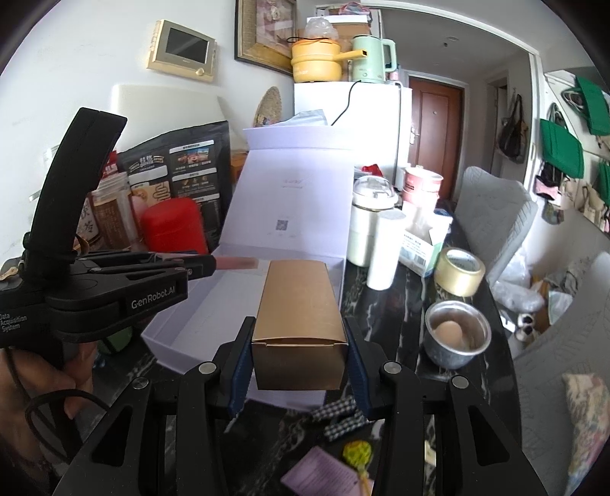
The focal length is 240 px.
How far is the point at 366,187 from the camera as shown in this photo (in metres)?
0.372

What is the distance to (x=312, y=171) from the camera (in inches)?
16.19

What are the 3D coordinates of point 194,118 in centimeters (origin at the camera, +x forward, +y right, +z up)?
(49.8, -28.2, 37.8)

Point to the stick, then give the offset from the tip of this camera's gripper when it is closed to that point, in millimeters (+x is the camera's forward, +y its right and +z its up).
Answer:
[236, 262], offset (89, -61, 35)

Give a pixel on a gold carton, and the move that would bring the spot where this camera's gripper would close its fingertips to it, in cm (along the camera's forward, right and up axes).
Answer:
(297,301), offset (-0.4, -0.2, 1.4)

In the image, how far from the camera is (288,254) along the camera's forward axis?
38.1 cm

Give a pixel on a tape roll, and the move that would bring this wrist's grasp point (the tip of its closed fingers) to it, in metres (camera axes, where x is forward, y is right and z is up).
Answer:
[459, 271], offset (0.215, 0.280, 0.018)

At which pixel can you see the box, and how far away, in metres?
(183,328), 0.307 metres

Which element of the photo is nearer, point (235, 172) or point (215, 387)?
point (215, 387)

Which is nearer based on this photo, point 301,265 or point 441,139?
point 301,265

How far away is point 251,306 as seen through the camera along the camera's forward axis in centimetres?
34.9

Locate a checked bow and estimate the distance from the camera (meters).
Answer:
[344, 428], 0.178 meters

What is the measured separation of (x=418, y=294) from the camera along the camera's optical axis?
370mm

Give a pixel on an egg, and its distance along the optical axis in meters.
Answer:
(456,336), 0.247 meters

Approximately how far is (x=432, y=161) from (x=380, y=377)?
3918 millimetres

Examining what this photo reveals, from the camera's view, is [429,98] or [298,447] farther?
[429,98]

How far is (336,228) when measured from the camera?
372 millimetres

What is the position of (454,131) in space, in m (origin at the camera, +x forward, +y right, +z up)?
(2.609, 2.363, 1.966)

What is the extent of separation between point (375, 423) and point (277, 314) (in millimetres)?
192

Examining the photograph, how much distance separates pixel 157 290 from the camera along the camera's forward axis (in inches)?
3.99

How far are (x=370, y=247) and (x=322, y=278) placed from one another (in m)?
0.276

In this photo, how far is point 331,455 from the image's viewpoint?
0.171 metres

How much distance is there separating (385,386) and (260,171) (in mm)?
438
